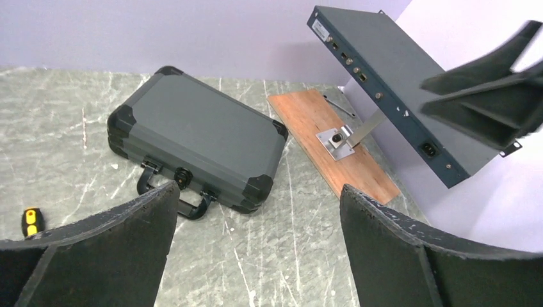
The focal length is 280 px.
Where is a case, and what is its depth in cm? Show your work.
Location: (200, 140)
Opposite edges: (116, 109), (270, 190)
Apparent size = √((270 - 116)² + (190 - 109)²) = 174 px
Actual size ≈ 31.6 cm
Depth = focal length × actual size / apparent size = 280 × 31.6 / 174 = 50.9 cm
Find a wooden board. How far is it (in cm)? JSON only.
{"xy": [306, 113], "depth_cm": 85.8}
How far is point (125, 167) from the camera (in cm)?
53.7
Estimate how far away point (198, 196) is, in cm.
55.9
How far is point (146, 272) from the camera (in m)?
0.109
